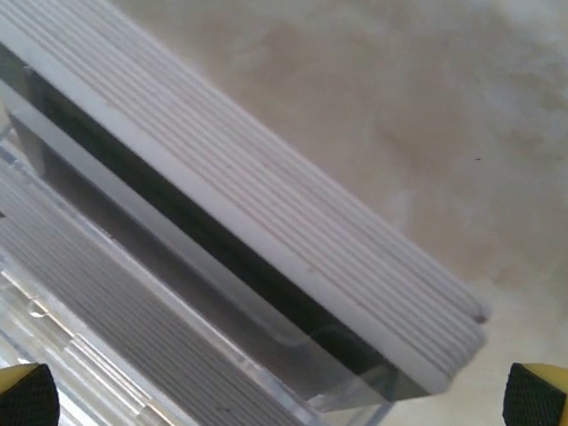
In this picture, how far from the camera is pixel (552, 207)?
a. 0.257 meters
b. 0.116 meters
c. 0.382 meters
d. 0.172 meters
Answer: d. 0.172 meters
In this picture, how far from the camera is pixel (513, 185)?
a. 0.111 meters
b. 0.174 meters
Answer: b. 0.174 meters
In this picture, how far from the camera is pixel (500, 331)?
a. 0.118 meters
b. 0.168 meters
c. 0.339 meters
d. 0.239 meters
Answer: b. 0.168 meters
